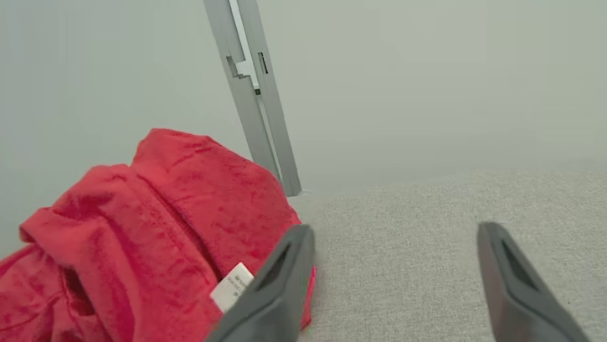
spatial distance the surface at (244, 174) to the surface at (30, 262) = 5 inches
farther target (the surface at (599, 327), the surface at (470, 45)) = the surface at (470, 45)
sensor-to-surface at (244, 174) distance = 12 inches
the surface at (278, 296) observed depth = 3 inches
